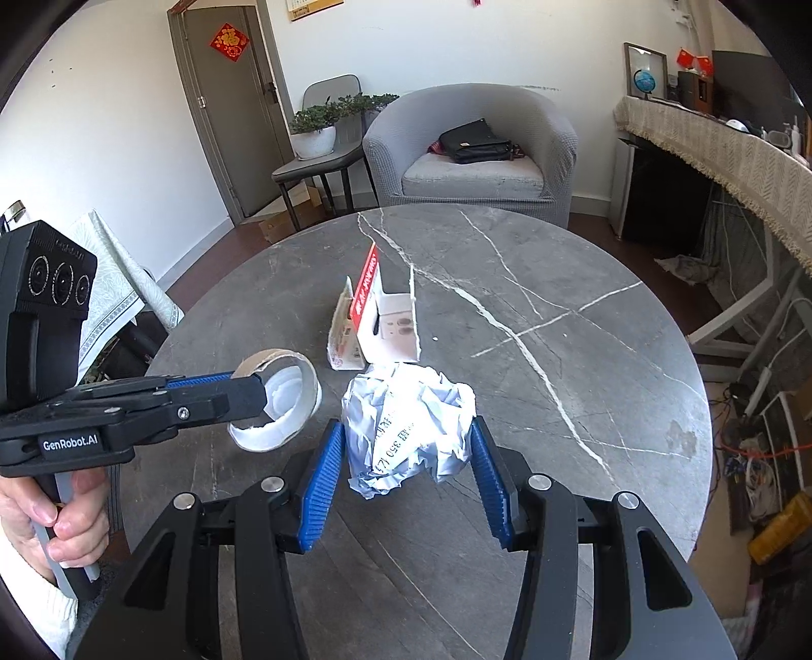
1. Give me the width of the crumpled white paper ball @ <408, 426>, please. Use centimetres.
4.6 centimetres
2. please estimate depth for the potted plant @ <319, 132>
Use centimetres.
112.4 centimetres
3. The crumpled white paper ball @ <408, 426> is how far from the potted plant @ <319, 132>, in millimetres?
1455 millimetres
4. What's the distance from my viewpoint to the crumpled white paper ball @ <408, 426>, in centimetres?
10.5 centimetres
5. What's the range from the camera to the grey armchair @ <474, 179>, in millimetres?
891 millimetres
